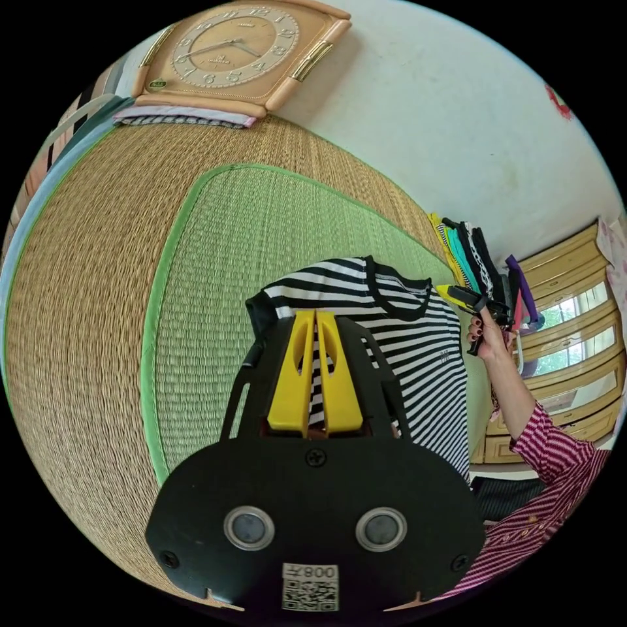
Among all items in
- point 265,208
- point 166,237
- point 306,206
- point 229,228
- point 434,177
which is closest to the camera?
point 166,237

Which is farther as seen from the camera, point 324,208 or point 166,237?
point 324,208

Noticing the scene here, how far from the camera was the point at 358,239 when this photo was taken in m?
0.349

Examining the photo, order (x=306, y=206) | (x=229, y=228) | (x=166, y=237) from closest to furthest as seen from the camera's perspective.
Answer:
(x=166, y=237) → (x=229, y=228) → (x=306, y=206)

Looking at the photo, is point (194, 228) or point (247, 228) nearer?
point (194, 228)

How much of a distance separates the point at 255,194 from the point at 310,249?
127 mm

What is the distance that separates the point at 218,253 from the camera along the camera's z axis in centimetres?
19.4

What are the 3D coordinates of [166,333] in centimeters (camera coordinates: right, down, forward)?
(-14.9, 1.3, 14.5)

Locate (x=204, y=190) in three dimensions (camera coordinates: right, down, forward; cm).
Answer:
(-16.3, -18.8, 19.6)

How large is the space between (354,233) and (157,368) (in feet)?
1.269

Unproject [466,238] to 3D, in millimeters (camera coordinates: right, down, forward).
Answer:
(739, -404, 671)

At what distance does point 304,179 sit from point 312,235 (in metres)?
0.149

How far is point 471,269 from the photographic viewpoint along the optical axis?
2.194 feet

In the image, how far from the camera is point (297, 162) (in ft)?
1.042

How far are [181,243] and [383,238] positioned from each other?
41.9 cm

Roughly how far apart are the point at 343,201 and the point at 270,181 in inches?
6.82

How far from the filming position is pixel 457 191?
2.015 feet

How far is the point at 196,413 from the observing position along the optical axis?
14.2cm

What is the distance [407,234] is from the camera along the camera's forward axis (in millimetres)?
510

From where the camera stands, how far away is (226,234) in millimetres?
204

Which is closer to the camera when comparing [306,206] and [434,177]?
[306,206]

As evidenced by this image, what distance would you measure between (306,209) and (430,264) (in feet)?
1.687

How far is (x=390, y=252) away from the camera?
1.343ft
